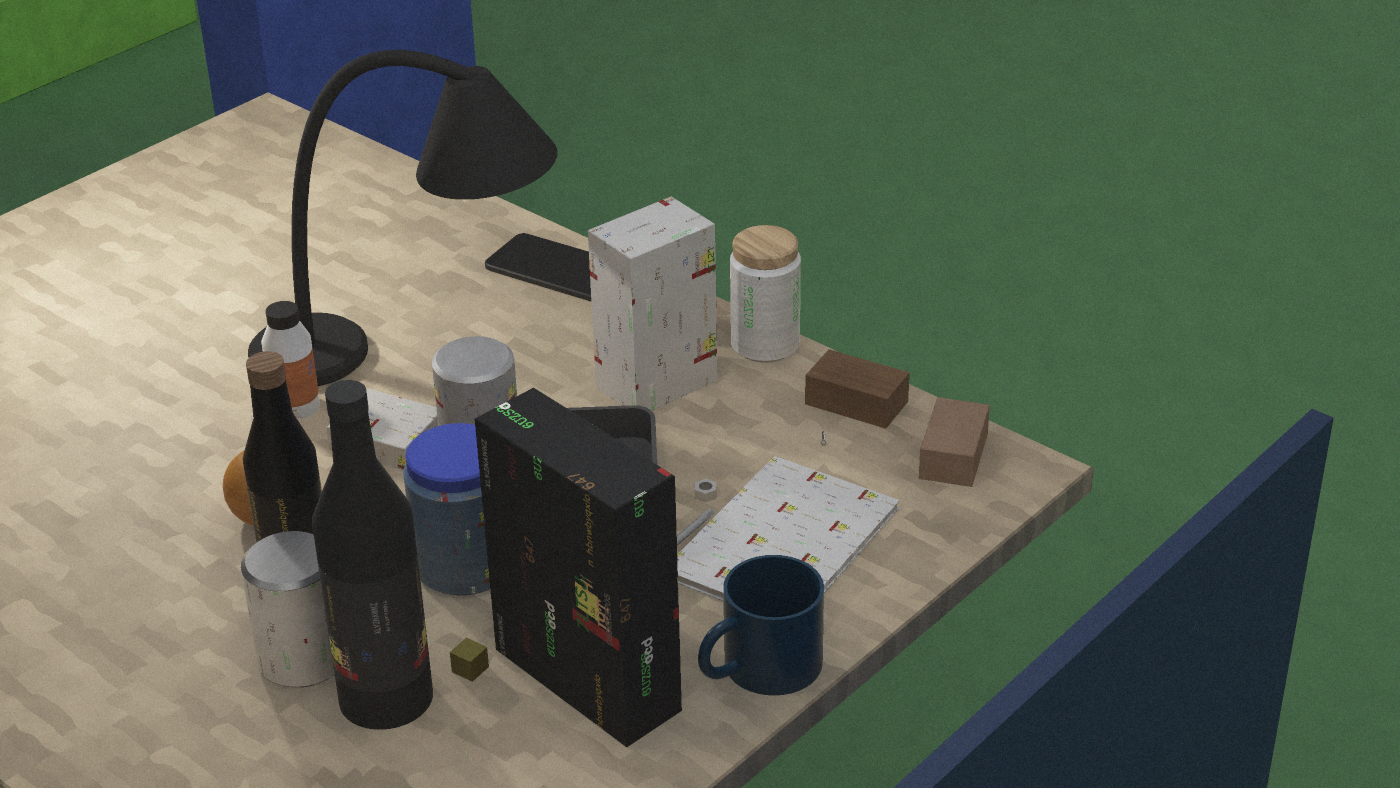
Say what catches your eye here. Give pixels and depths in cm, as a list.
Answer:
- jar (765, 293): 212.5 cm
- bottle (369, 576): 167.4 cm

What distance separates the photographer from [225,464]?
6.746ft

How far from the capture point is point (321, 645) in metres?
1.785

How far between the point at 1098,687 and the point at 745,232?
663 millimetres

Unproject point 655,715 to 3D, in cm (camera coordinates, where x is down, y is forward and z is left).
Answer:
(25.3, 175.1, 3.5)

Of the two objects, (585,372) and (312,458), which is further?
(585,372)

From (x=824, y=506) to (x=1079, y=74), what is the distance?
8.633 ft

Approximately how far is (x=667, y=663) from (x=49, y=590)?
0.565 meters

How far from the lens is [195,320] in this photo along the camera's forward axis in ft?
7.409

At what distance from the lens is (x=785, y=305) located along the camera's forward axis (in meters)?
2.140

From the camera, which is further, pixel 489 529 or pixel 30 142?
pixel 30 142

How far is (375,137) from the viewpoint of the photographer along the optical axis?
3.469 metres

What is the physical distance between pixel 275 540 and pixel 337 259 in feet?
2.043

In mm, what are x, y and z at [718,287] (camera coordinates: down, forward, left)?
(-182, 3791, -32)

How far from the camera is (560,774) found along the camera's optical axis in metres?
1.720

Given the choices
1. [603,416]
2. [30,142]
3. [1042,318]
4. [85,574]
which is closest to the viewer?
[85,574]

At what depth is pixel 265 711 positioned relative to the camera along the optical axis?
1.783 m

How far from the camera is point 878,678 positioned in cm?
298.1
